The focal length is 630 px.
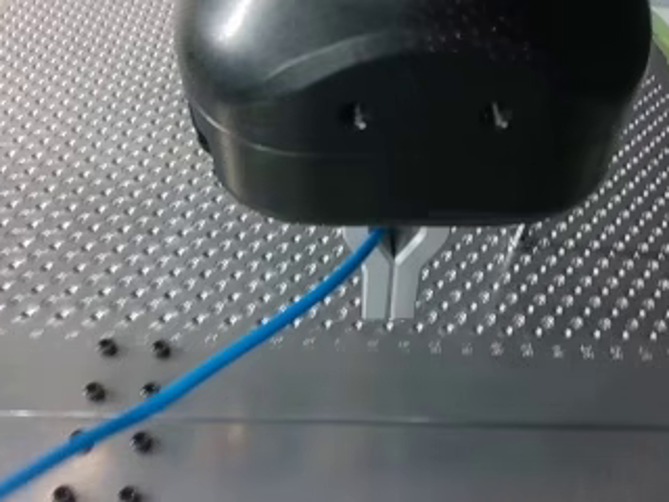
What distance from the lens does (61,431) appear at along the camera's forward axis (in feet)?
1.083

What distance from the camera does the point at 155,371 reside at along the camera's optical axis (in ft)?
1.194

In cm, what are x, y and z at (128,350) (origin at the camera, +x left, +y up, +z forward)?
(12.1, -5.8, 37.3)

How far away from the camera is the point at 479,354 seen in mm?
396

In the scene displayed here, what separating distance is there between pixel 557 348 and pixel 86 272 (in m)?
0.308

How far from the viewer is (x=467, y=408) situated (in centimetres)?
36.5

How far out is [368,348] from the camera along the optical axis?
1.285 feet

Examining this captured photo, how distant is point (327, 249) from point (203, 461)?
0.180 m

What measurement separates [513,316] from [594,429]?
0.090m

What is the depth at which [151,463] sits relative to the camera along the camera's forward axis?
0.322m

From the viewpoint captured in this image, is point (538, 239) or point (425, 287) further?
point (538, 239)

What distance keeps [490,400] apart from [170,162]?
0.308m

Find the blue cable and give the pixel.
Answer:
(208, 367)

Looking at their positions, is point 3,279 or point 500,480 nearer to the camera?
point 500,480

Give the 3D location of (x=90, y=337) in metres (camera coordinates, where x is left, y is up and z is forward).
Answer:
(0.144, -0.051, 0.377)

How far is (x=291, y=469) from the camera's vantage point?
32.7 cm

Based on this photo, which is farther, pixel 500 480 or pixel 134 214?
pixel 134 214

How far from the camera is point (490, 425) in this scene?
0.358m
